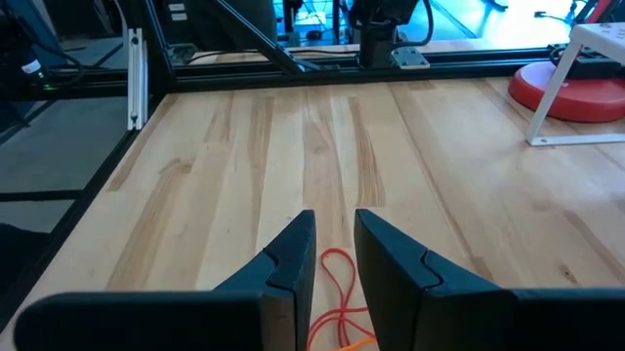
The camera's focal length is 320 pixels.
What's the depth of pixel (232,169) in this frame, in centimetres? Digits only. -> 37.2
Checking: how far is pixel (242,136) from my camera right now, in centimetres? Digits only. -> 42.3
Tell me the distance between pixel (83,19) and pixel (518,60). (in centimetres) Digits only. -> 381.0
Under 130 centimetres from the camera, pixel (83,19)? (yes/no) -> No.
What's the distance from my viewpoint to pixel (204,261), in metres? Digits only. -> 0.278
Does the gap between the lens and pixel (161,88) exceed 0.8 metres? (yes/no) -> No.
